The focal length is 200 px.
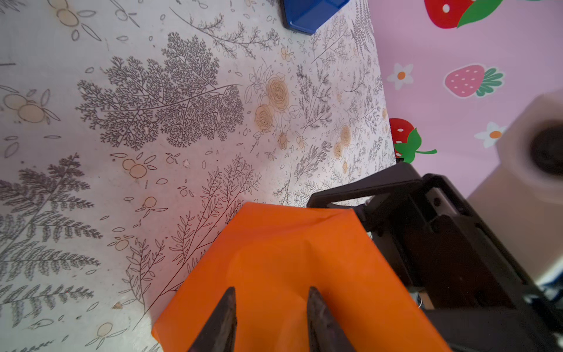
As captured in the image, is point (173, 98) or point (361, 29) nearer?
point (173, 98)

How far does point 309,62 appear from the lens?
28.9 cm

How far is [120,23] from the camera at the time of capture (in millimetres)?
140

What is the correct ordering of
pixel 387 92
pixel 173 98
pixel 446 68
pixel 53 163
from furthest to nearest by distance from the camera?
pixel 387 92 → pixel 446 68 → pixel 173 98 → pixel 53 163

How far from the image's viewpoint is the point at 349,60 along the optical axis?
0.373 meters

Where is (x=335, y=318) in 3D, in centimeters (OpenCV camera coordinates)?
(2.8, 5.7, 8.9)

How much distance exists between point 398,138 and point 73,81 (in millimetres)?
693

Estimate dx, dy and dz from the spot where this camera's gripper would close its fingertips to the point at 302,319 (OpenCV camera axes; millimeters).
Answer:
(13, 13, 2)

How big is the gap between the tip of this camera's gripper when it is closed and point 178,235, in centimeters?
11.1

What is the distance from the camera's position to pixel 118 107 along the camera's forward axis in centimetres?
14.0

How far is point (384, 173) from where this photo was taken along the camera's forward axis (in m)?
0.144

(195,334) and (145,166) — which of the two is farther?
(145,166)

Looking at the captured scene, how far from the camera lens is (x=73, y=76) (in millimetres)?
125

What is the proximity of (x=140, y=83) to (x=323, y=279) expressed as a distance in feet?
0.585

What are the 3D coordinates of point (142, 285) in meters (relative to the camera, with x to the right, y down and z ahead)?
(-0.102, 0.074, 0.152)

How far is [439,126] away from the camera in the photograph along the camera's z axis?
20.65 inches

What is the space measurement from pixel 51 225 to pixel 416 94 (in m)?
0.684

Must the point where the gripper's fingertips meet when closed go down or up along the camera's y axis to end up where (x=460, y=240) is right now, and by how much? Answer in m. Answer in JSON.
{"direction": "up", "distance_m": 0.020}

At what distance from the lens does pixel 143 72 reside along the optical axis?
0.150 meters

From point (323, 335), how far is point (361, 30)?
1.682ft

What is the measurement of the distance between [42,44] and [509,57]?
681 millimetres

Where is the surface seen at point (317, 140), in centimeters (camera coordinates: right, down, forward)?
(6.7, -6.2, 30.7)

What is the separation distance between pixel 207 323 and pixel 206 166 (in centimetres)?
13.5

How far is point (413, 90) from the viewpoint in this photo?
51.2 centimetres

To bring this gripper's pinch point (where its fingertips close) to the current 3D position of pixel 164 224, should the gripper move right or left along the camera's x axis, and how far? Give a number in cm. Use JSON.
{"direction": "left", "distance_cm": 9.0}

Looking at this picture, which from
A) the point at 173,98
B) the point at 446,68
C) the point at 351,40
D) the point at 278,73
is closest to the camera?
the point at 173,98

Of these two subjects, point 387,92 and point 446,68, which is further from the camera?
point 387,92
